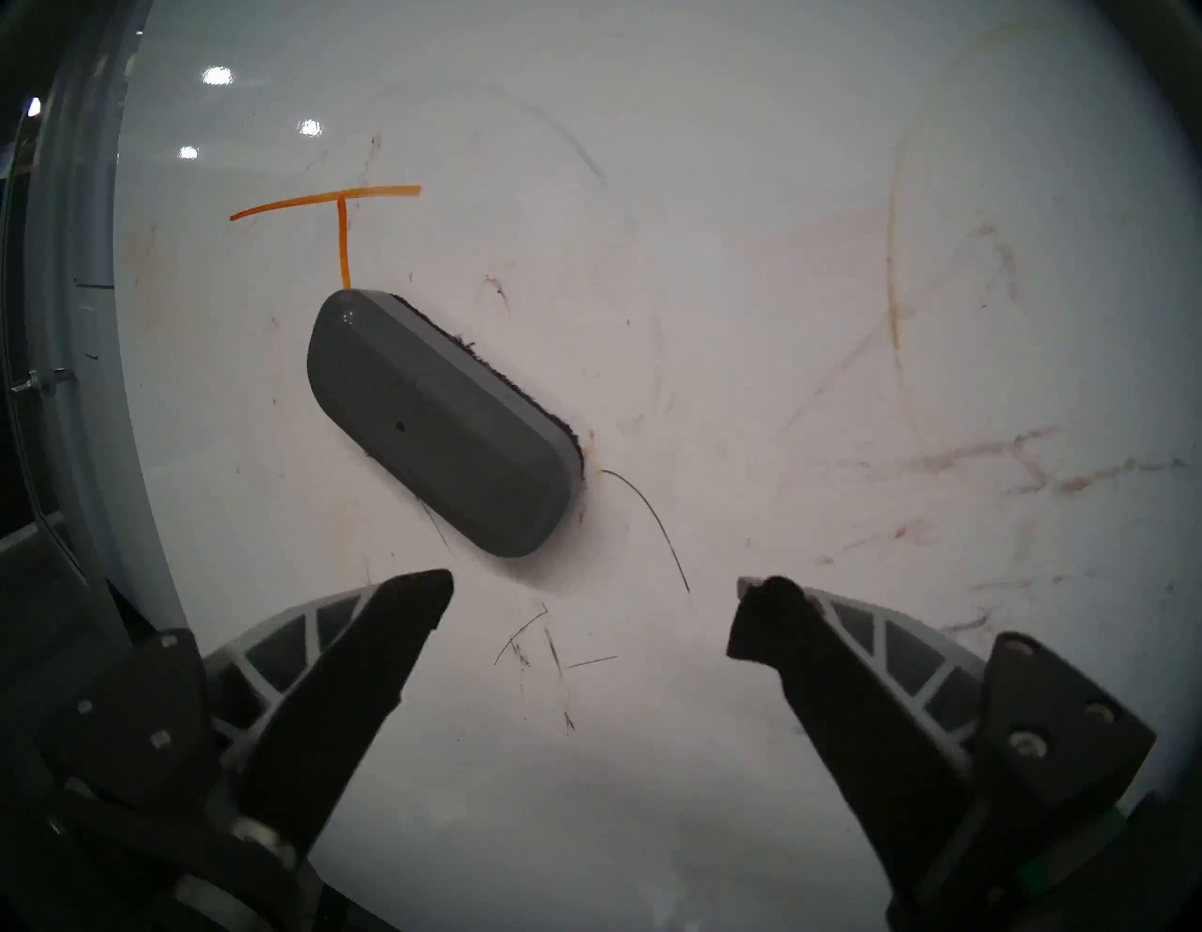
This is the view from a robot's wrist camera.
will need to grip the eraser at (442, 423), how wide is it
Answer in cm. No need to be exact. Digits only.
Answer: 6
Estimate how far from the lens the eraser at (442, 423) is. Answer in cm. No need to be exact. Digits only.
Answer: 16
